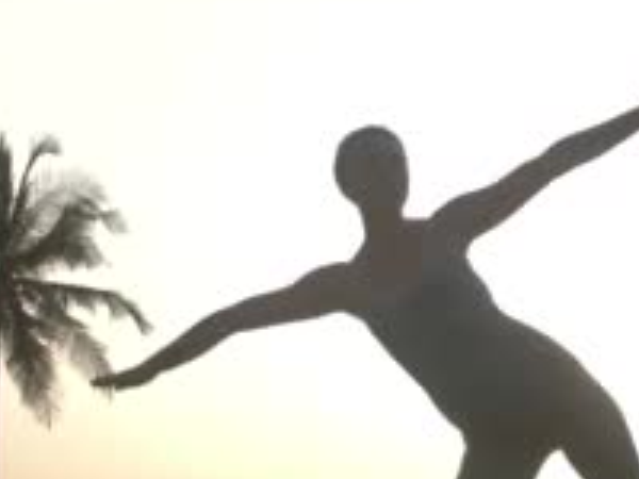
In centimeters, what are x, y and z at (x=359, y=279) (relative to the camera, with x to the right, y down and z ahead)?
(14, 14, 781)

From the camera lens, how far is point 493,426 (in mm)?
7699

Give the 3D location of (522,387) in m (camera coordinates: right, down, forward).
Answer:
(0.72, 0.53, 7.63)

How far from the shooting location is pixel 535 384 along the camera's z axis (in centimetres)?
764

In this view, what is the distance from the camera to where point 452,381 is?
7675mm

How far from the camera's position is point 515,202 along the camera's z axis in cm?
772

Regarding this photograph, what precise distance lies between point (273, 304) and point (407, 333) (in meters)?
0.54

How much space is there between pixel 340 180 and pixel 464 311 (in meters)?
0.67

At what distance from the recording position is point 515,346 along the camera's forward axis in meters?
7.68

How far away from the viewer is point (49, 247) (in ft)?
141

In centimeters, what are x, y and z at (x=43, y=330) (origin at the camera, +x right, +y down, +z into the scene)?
(-545, 181, 4321)

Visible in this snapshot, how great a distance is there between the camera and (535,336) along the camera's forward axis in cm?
776

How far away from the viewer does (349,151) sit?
25.6 ft

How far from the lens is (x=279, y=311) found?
26.0ft

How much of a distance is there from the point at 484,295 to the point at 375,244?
43 cm

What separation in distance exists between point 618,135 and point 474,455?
127 centimetres
